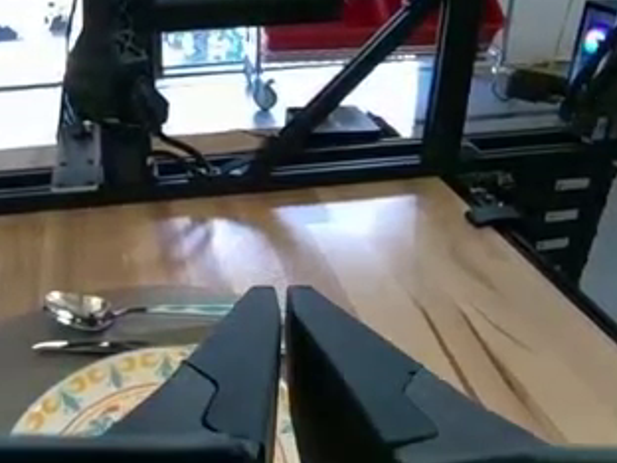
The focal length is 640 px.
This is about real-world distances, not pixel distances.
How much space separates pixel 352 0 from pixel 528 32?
299.8cm

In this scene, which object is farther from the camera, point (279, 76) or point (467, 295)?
point (279, 76)

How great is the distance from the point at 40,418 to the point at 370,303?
0.29m

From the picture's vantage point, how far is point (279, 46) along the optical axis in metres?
3.43

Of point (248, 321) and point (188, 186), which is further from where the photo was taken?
point (188, 186)

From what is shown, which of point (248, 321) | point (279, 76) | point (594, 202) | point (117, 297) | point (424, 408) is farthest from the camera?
point (279, 76)

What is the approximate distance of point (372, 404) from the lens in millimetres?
66

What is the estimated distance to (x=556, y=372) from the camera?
1.706ft

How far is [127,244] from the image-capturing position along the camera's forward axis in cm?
63.8

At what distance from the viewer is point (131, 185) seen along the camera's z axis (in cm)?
70.9

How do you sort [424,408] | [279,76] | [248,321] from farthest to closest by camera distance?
[279,76], [248,321], [424,408]

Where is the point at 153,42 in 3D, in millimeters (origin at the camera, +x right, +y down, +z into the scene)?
(-249, -302, 989)

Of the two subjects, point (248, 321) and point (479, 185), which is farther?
point (479, 185)

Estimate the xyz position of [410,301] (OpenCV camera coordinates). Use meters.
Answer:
(0.087, 0.061, 0.587)

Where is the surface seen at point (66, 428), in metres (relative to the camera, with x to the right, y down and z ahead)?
(-0.159, 0.129, 0.407)

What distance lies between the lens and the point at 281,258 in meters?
0.64

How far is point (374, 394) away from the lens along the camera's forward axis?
69 mm

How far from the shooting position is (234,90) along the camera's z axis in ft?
11.18

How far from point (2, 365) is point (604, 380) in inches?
17.95

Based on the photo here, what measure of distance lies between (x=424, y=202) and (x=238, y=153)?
0.23m

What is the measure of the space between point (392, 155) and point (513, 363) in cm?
37.4

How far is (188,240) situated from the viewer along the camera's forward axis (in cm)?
65.4

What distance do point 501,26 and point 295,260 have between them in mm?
3477
